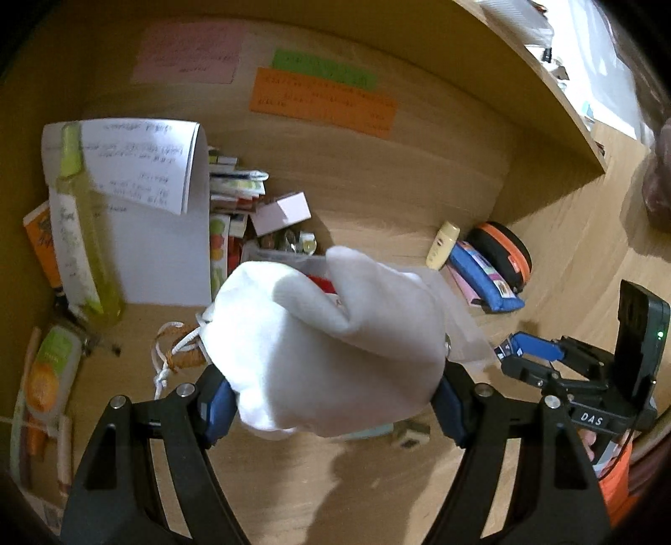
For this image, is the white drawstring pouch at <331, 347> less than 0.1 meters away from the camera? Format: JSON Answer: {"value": true}
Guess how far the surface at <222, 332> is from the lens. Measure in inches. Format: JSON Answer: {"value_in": 3.2}
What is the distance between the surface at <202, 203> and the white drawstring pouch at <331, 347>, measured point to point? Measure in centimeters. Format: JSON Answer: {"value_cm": 19.6}
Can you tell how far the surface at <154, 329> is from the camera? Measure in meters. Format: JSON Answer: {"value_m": 0.231}
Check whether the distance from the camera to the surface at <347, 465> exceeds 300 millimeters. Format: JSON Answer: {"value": false}
